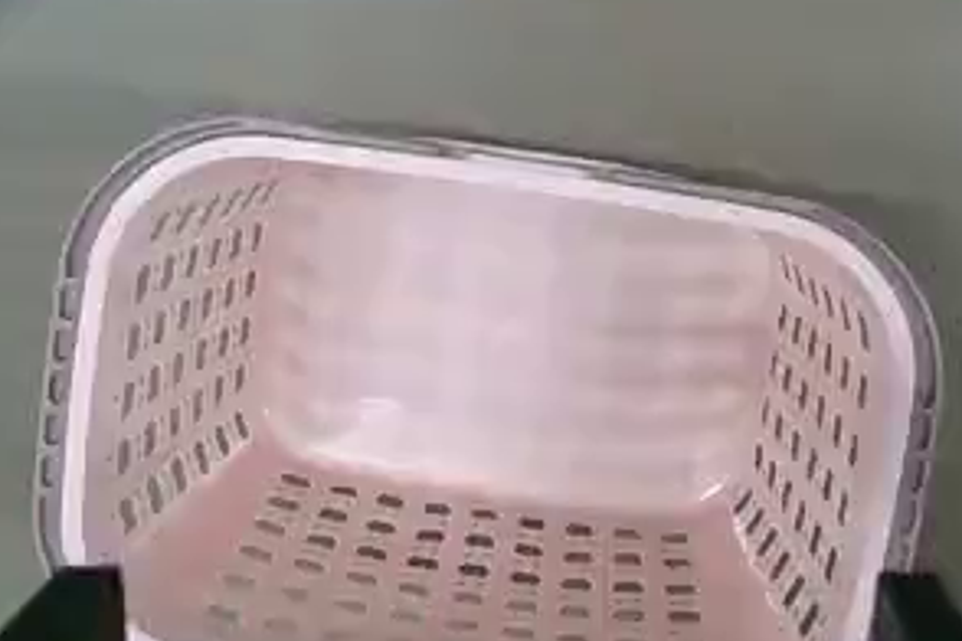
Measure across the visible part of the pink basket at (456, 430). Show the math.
Actual span ≈ 29.8 cm
Edges: (49, 370), (920, 498)
Span in pixels = sqrt((920 - 49)^2 + (498 - 370)^2) = 880 px
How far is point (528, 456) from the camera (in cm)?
60.4
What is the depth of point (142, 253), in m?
0.446
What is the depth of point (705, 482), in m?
0.604
